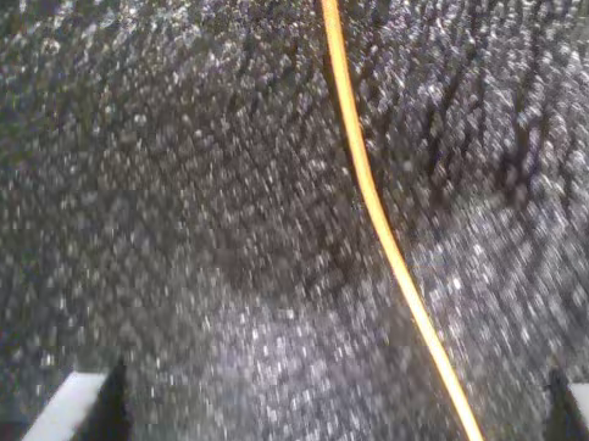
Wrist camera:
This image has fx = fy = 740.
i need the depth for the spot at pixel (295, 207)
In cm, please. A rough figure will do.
The spot at pixel (295, 207) sits about 33 centimetres away.
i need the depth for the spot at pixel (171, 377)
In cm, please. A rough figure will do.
The spot at pixel (171, 377) sits about 34 centimetres away.
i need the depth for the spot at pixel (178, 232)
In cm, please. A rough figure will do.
The spot at pixel (178, 232) sits about 33 centimetres away.
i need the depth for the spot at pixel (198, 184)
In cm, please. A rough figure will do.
The spot at pixel (198, 184) sits about 32 centimetres away.
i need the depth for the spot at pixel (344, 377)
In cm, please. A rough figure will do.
The spot at pixel (344, 377) sits about 34 centimetres away.
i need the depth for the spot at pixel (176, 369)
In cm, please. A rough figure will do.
The spot at pixel (176, 369) sits about 34 centimetres away.
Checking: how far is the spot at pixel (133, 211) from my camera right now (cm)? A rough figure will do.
Around 33 centimetres.
